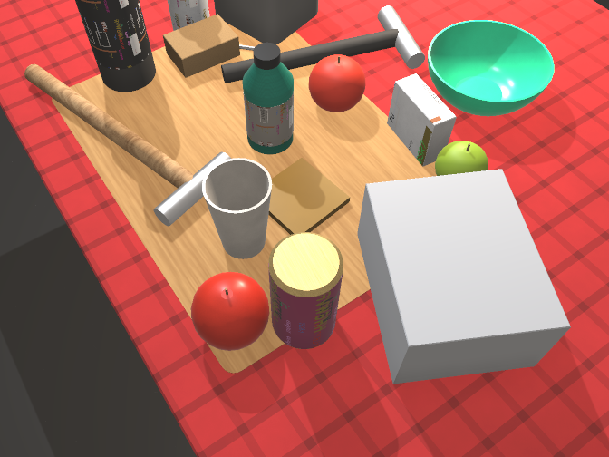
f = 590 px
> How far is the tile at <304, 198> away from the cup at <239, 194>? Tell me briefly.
Straight-line distance, the tile at <304, 198> to the cup at <239, 194>: 8.7cm.
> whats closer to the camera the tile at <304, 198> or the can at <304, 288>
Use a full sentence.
Depth-wise, of the tile at <304, 198> and the can at <304, 288>, the nearer is the can.
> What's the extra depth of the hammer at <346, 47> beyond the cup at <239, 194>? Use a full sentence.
The depth offset of the hammer at <346, 47> relative to the cup at <239, 194> is 18.4cm.
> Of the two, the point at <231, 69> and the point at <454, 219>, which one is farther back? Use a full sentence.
As for the point at <231, 69> and the point at <454, 219>, the farther away is the point at <231, 69>.
